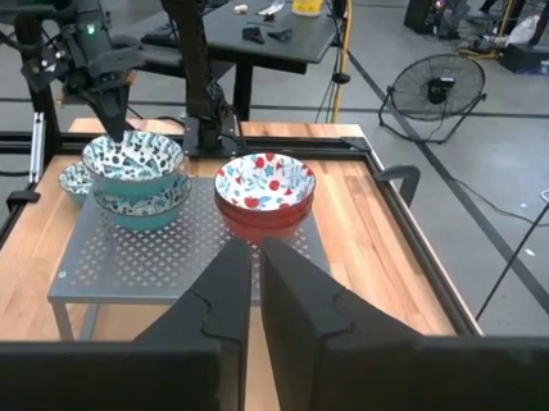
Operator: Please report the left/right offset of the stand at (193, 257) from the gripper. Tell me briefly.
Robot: Should be 0.038 meters to the left.
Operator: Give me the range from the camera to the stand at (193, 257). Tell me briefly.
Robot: Close to 0.503 meters.
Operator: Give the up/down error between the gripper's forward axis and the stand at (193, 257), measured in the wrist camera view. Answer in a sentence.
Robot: You need 0.206 meters down.
